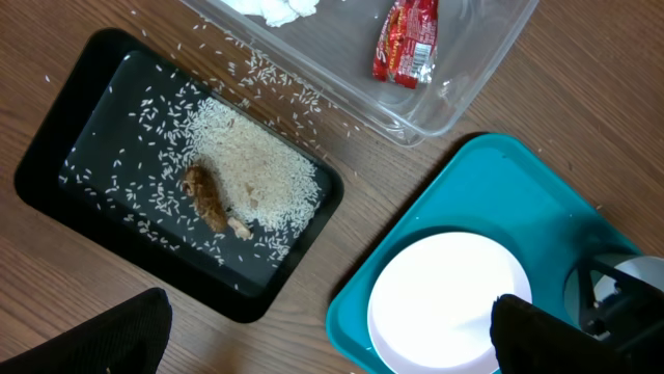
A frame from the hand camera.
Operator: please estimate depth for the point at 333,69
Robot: 34.7 centimeters
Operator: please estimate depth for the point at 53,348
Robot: 6.0 centimeters
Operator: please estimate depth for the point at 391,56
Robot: 32.3 centimeters
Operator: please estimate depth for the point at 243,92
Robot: 34.6 centimeters
